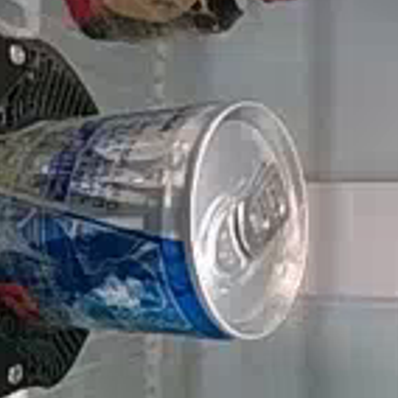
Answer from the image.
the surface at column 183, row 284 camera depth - 12.9cm.
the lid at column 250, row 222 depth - 14.0cm.
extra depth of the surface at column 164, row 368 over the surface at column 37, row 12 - 14.7cm.
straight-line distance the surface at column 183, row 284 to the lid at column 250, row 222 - 2.3cm.
